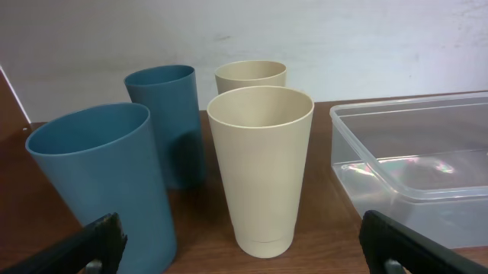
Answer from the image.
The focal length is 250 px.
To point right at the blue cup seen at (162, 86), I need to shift 3.7 inches to the left and 0.0 inches up.
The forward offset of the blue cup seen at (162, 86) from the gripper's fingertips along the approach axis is 8.2 inches.
